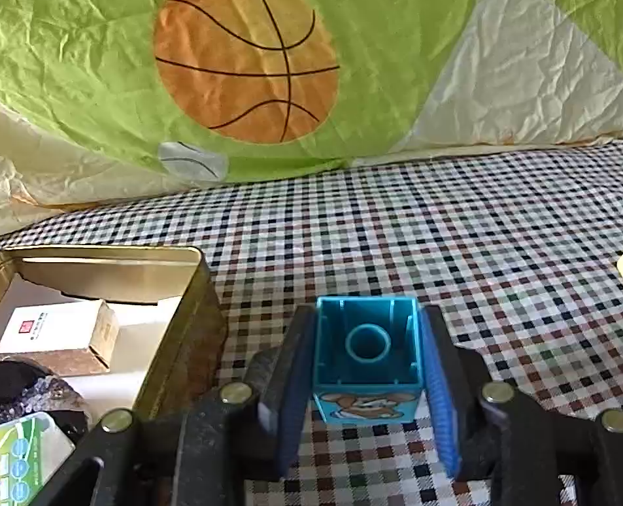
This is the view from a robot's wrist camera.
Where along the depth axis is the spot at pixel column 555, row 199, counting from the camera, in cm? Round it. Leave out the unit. 31
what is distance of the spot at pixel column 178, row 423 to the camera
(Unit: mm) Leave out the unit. 81
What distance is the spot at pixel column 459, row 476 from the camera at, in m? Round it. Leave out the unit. 0.07
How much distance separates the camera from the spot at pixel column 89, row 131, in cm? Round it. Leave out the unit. 32
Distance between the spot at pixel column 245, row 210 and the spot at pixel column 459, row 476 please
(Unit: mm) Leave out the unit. 308
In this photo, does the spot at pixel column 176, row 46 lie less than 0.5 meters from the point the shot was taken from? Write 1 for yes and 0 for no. 1
